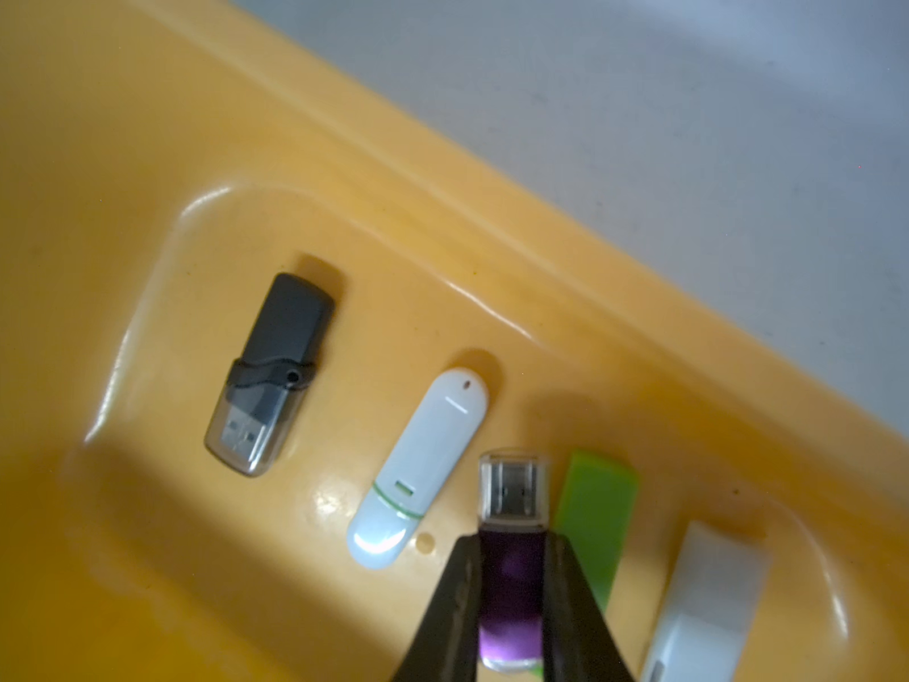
For a 4 cm opening, is the white drive narrow enough?
a: Yes
b: No
a
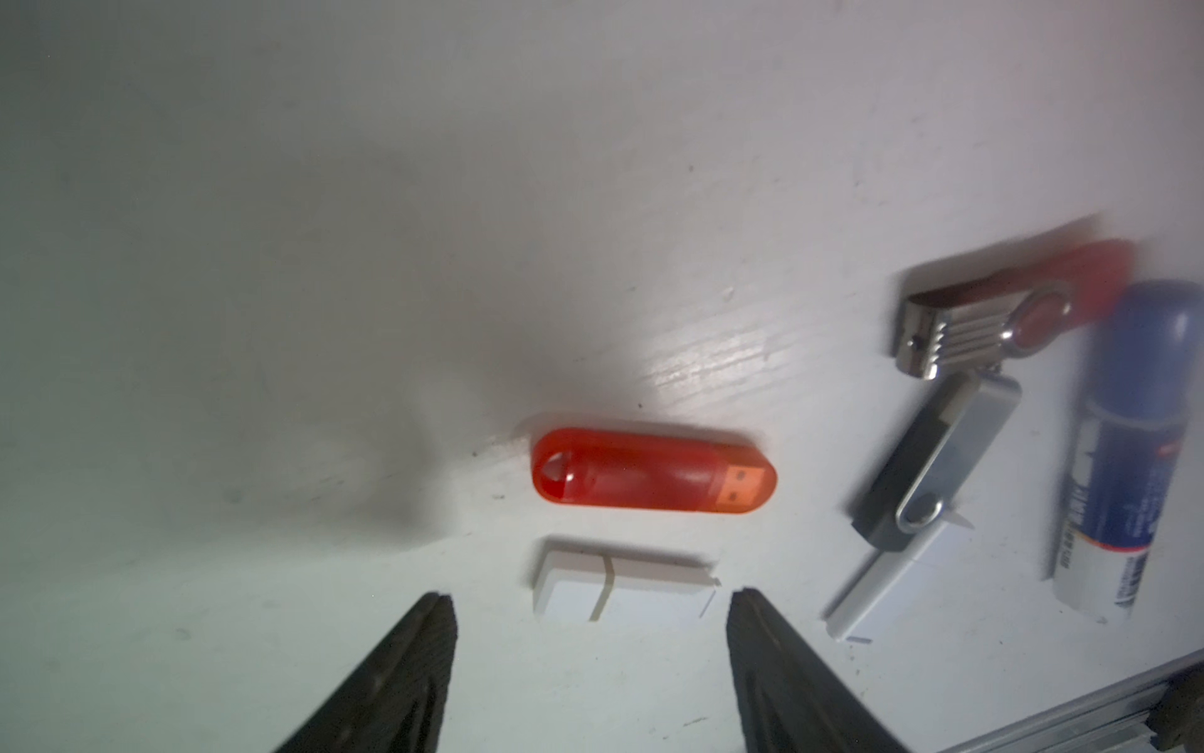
For a 4 cm opening, is the red flash drive located at (652, 470) narrow enough?
a: Yes
b: No
a
